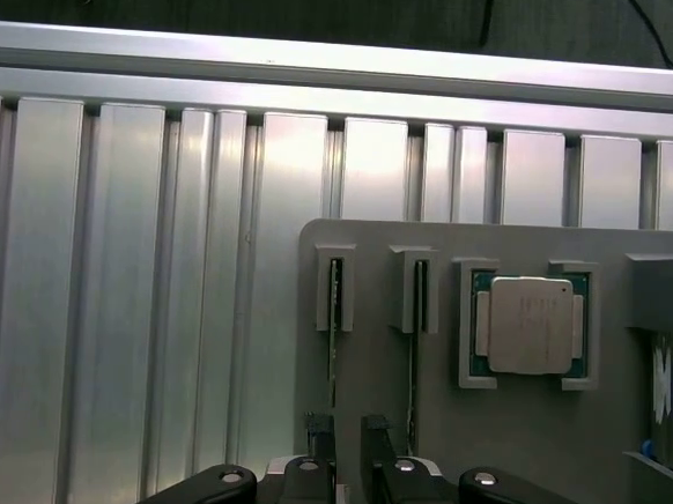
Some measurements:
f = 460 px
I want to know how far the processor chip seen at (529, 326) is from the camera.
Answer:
0.203 metres
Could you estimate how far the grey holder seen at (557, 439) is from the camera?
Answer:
0.215 metres
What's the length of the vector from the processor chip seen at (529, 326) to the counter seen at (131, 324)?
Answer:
0.185 metres
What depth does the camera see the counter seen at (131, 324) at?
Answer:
0.215 metres
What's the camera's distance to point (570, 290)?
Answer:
0.206 metres
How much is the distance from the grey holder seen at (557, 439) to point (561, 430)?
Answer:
0.005 metres
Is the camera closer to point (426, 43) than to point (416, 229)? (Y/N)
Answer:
N
